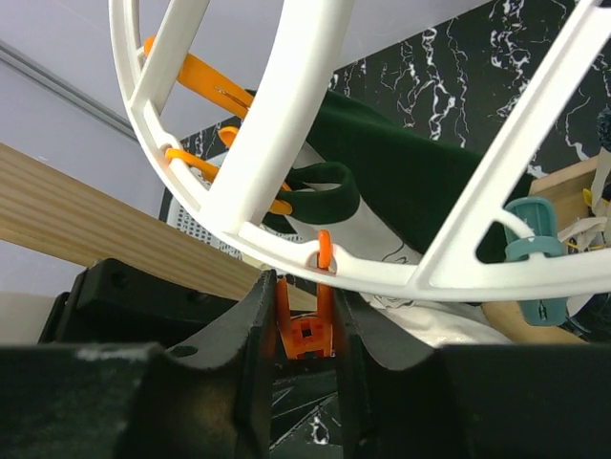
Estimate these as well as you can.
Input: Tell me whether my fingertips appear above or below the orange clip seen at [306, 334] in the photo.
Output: Above.
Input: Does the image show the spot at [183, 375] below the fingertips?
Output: Yes.
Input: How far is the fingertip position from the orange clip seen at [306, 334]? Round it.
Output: 2 cm.
